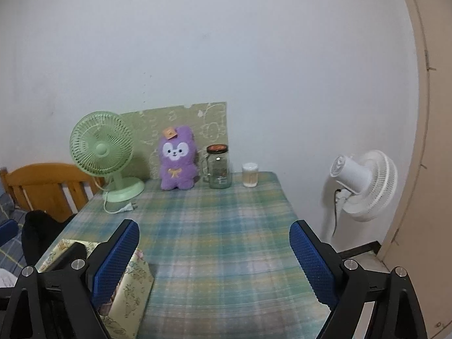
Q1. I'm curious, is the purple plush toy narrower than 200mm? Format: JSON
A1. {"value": true}

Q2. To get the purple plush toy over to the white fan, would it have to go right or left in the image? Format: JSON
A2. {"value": "right"}

